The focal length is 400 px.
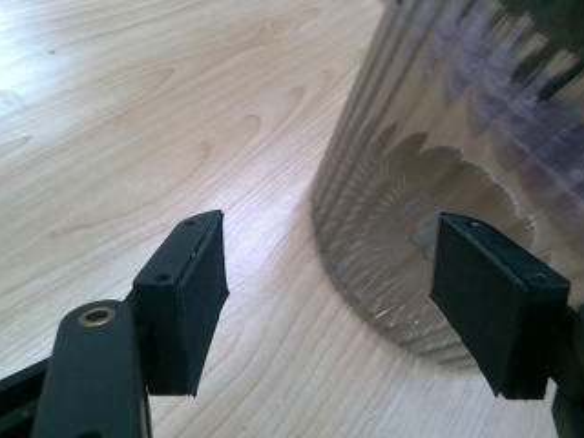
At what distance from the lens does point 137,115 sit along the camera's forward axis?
0.238 m

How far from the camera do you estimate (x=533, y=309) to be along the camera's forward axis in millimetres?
68

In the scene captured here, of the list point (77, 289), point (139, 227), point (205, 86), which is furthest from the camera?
point (205, 86)

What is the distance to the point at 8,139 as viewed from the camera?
0.208 metres

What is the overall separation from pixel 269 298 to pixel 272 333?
18 millimetres

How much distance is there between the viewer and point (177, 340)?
0.237ft

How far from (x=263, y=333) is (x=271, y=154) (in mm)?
112

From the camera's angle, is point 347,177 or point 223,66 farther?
point 223,66

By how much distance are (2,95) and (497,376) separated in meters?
0.267

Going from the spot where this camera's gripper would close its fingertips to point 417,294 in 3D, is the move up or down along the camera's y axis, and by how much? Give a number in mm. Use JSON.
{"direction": "down", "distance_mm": 26}

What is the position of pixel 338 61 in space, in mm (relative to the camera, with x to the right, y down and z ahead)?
(38, -128, 320)

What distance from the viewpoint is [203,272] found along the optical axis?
84 mm

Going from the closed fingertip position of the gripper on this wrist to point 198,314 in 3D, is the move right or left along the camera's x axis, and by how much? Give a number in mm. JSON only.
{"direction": "left", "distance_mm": 29}

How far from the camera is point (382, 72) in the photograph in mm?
153

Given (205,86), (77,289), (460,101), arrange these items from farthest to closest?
(205,86) → (77,289) → (460,101)

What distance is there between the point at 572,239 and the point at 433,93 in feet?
0.209

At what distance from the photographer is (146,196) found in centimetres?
21.2

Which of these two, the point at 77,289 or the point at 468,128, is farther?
the point at 77,289

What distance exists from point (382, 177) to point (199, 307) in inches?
4.23

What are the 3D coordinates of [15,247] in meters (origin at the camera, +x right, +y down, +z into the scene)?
(-0.127, 0.013, 0.181)

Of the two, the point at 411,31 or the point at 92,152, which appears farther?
the point at 92,152

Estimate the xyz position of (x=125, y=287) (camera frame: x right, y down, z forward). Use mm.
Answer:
(-78, 32, 184)

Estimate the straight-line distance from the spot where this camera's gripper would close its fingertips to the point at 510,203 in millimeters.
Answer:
64

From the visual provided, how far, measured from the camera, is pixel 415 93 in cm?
14.0

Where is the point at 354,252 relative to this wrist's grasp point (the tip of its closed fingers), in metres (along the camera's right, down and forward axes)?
(0.020, 0.009, 0.079)

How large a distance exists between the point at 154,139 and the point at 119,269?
3.27 inches

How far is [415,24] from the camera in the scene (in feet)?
0.437
